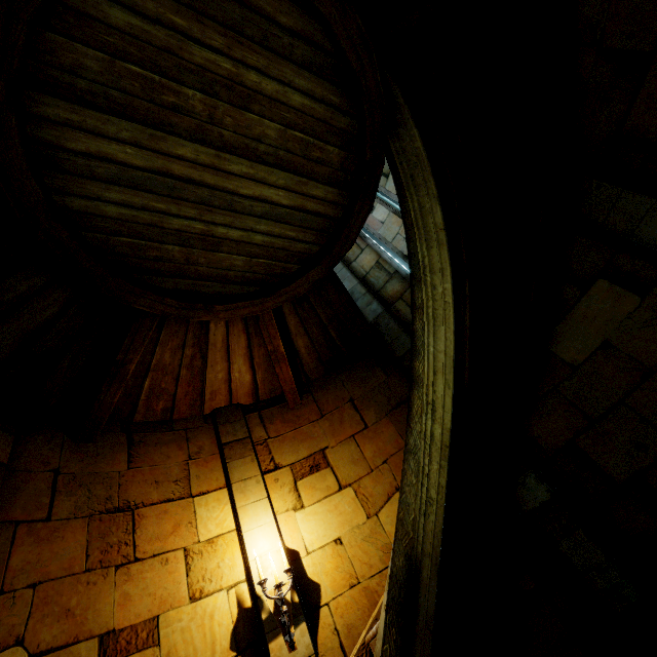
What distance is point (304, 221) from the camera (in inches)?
165

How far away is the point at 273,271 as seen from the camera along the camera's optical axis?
4457 millimetres

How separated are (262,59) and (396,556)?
429cm

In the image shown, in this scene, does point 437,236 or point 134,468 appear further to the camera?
point 134,468

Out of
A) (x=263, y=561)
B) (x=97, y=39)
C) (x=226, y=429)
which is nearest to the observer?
(x=97, y=39)

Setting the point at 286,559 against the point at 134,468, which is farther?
the point at 134,468

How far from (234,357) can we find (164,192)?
2860 millimetres

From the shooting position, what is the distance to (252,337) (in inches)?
212

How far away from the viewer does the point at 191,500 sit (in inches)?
191

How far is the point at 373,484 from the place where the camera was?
522cm

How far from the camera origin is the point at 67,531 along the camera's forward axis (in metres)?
3.88

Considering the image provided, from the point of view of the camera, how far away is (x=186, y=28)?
268 centimetres

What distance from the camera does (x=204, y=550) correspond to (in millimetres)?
4398

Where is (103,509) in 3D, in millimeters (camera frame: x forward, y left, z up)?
(4258, 2921, -2348)

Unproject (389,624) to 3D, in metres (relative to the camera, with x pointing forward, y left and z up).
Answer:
(2.08, -0.39, -1.88)

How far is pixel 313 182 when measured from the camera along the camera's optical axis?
3.92 m

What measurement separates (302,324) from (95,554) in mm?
3995

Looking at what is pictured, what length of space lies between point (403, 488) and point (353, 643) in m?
2.82

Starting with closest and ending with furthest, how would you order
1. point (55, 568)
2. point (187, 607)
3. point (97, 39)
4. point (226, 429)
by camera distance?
point (97, 39) < point (55, 568) < point (187, 607) < point (226, 429)

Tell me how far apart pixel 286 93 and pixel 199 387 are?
444 centimetres

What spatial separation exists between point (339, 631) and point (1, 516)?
13.4 ft

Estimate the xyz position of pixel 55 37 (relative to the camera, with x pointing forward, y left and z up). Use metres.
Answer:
(2.43, 2.01, 2.15)

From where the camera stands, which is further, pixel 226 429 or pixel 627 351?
pixel 226 429
